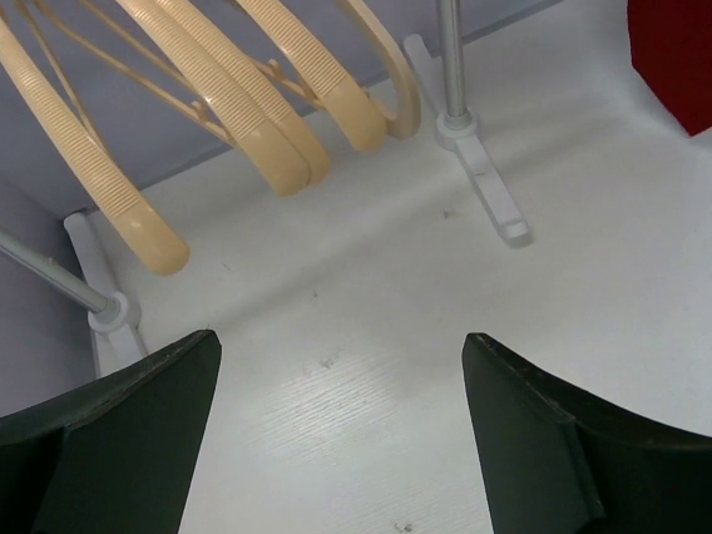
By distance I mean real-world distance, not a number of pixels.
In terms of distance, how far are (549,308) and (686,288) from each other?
0.141 metres

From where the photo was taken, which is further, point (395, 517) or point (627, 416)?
point (395, 517)

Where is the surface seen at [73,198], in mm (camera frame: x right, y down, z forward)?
(-422, -102, 729)

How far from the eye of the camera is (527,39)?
717mm

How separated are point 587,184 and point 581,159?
0.124 feet

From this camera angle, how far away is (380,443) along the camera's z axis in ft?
1.655

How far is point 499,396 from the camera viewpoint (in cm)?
10.8

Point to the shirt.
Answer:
(698, 47)

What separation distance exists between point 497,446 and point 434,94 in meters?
0.639

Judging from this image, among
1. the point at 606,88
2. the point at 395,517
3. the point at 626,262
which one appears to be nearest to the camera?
the point at 395,517

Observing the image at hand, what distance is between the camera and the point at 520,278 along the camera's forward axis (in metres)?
0.555

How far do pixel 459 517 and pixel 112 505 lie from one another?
0.446m

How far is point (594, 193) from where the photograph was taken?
58.4 centimetres

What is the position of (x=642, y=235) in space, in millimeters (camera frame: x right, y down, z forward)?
(323, -36, 549)

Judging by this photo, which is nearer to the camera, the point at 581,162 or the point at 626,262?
the point at 626,262

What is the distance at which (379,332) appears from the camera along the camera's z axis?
55.9cm

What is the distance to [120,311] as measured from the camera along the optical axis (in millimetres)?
608

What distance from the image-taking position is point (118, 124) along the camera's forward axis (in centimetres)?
67.4
